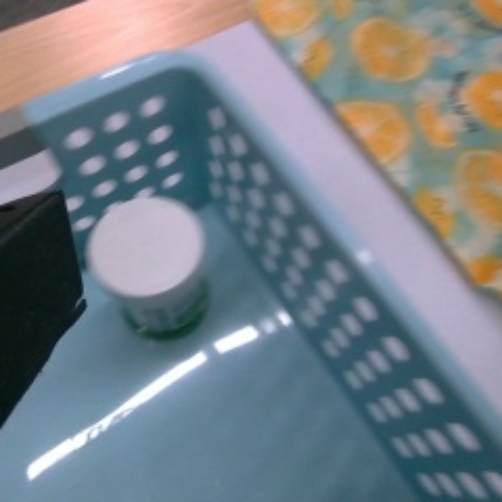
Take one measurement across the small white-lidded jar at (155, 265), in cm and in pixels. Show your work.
True size: about 4.0 cm
Endpoints: (88, 265), (203, 265)
Size in pixels = 203 - 88 = 115 px
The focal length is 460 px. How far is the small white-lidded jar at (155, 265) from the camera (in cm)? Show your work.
Distance = focal length * true size / size in pixels = 460 * 4.0 / 115 = 16.0 cm
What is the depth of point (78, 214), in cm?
19.6
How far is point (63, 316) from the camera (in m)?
0.083
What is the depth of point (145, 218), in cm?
16.8
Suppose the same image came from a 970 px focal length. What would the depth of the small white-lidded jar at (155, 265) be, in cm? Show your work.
Distance = focal length * true size / size in pixels = 970 * 4.0 / 115 = 33.7 cm
